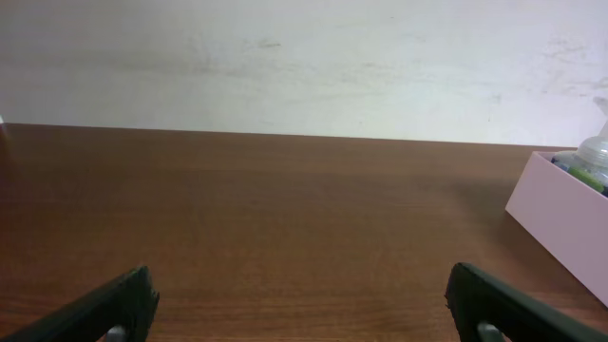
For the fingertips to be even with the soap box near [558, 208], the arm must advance 23.1 cm.
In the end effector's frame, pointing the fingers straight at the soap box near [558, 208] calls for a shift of 29.6 cm right and 12.3 cm down.
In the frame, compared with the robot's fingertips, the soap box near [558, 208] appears higher.
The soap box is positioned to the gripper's right.
